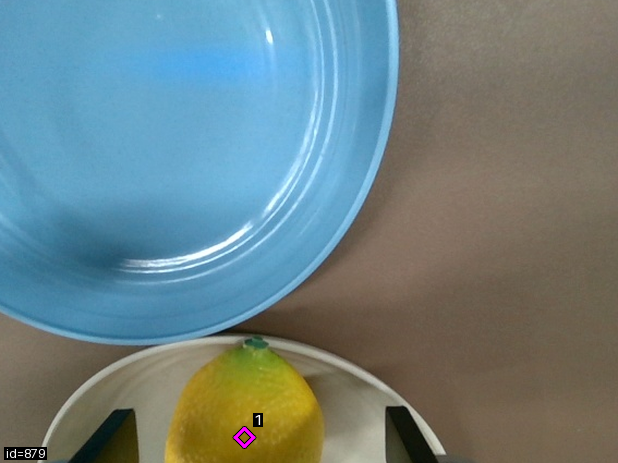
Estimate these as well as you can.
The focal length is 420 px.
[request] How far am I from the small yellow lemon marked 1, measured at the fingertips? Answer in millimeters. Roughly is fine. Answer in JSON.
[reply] {"answer_mm": 20}
